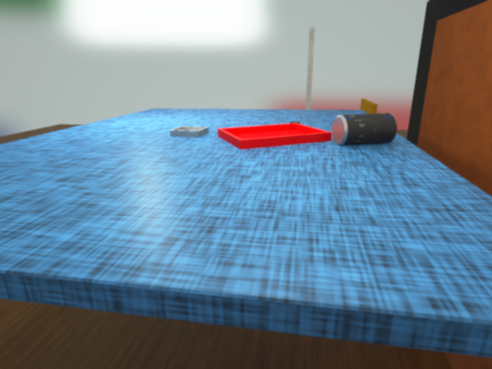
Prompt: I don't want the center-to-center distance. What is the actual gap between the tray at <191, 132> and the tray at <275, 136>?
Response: ~44 mm

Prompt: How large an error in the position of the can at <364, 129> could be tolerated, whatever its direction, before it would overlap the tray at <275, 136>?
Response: ~20 mm

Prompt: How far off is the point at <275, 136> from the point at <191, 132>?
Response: ~212 mm

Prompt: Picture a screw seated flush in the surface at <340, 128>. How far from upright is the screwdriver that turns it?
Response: ~90 deg

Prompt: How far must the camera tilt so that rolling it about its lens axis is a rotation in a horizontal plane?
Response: ~71 deg

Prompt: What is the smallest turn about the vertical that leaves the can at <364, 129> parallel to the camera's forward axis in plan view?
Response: ~79 deg

